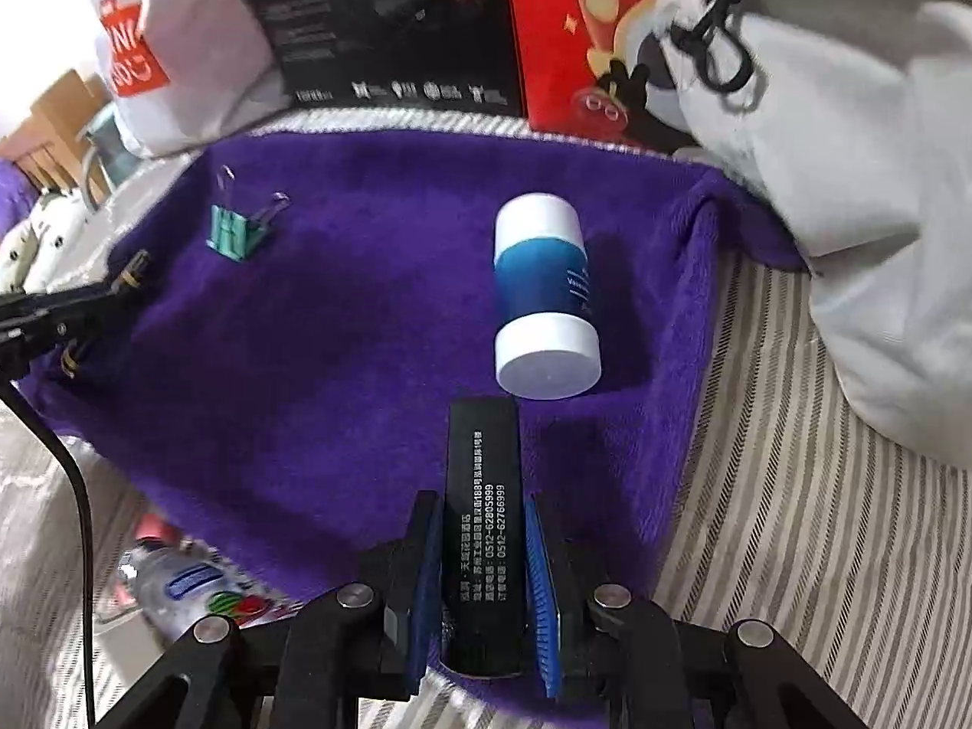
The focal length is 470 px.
(1) Looking at this photo's reflection in a mirror, which side of the picture is the striped bedcover @ <820, 512> on, right or left?
Solution: Left
(2) Would a gripper moving from the striped bedcover @ <820, 512> to the white cylinder @ <548, 353> need to go leftward in the frame?
Solution: Yes
